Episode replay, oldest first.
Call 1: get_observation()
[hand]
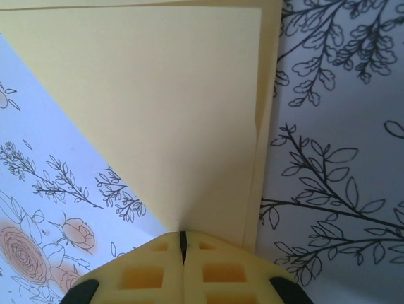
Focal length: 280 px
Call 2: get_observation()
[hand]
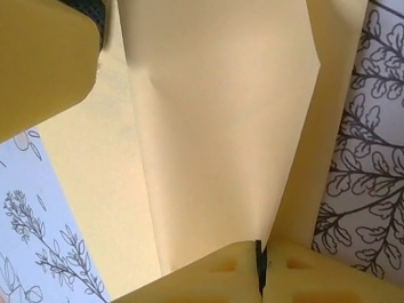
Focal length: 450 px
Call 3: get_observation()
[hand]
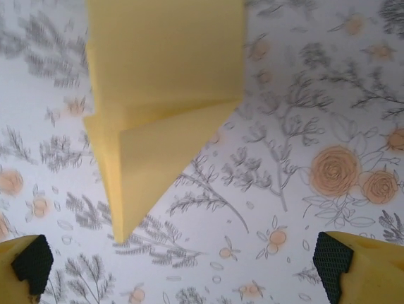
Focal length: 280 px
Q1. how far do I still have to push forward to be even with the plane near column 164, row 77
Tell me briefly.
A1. Around 117 mm forward.

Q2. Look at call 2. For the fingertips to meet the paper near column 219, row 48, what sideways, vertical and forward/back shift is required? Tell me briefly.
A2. 8 mm to the left, 42 mm up and 17 mm forward.

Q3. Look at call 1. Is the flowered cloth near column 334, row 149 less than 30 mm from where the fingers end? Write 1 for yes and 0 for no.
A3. 0

